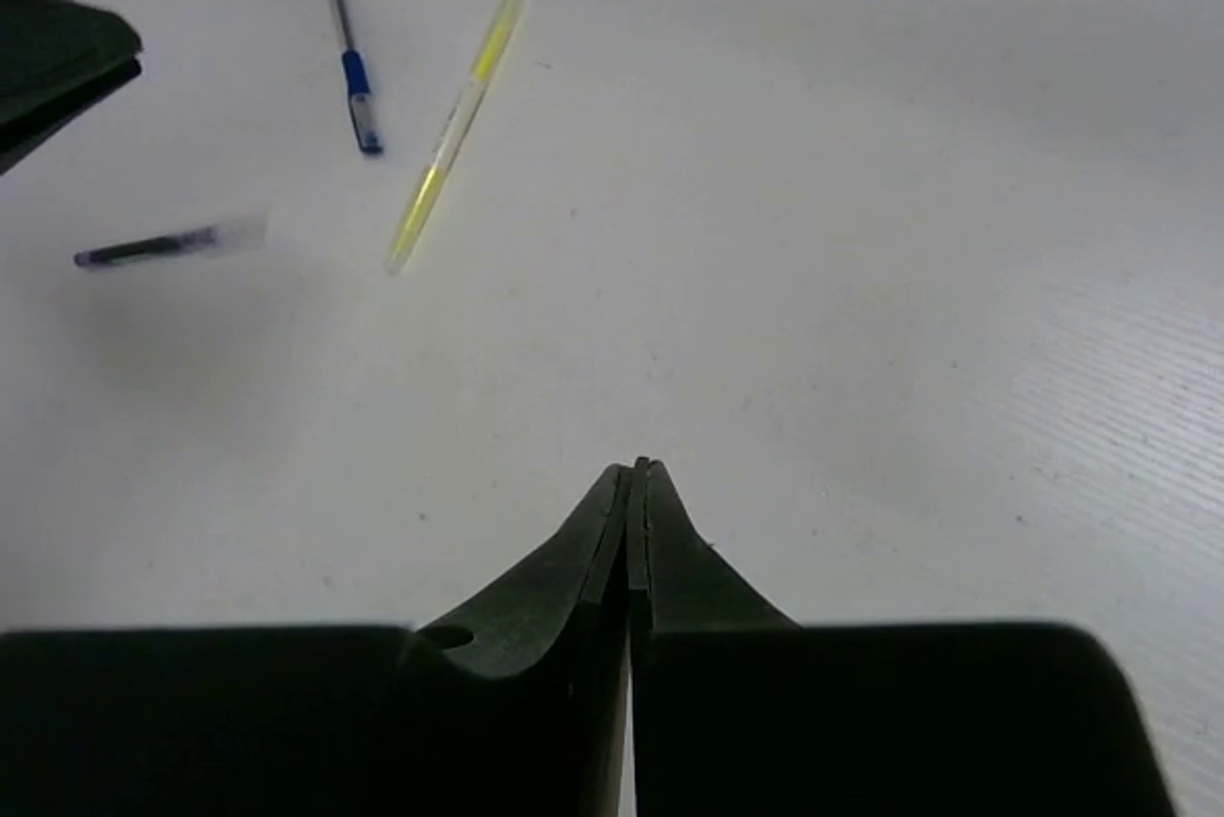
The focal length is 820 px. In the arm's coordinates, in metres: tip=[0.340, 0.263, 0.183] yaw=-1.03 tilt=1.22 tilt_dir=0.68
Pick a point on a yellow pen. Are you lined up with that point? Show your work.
Yellow pen: pixel (503, 25)
Where the gripper would land if lowered straight down: (812, 560)
Gap right in the picture ≈ -0.131 m
Gap up in the picture ≈ 0.262 m
Picture right, in the arm's axes = (cos(yaw), sin(yaw)) = (cos(-1.03), sin(-1.03)) = (0.515, -0.857)
Picture up, in the arm's axes = (-sin(yaw), cos(yaw)) = (0.857, 0.515)
Move = gap right × picture right + gap up × picture up = -0.131 × (0.515, -0.857) + 0.262 × (0.857, 0.515) = (0.157, 0.247) m
Goal = tip + move = (0.340, 0.263) + (0.157, 0.247) = (0.497, 0.510) m
Distance to move = √(0.157² + 0.247²) = 0.293 m
Lined up (within 0.02 m)? 0.293 ≥ 0.02, so no
